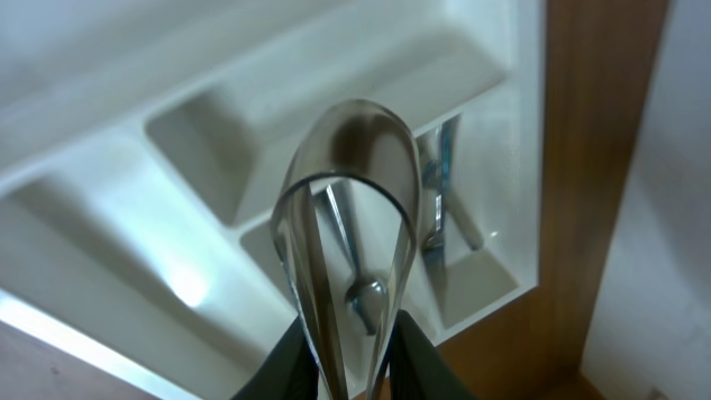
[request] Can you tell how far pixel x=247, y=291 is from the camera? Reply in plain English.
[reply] Looking through the camera, pixel x=247, y=291 is about 0.30 m away.
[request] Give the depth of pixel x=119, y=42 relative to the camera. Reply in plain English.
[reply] From where the picture was taken, pixel x=119, y=42 is about 0.18 m away.
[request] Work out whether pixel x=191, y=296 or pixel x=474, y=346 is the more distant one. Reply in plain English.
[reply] Comparing pixel x=474, y=346 and pixel x=191, y=296, the more distant object is pixel x=474, y=346.
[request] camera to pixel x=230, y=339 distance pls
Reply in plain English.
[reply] Seen from the camera, pixel x=230, y=339 lies at a depth of 0.32 m.
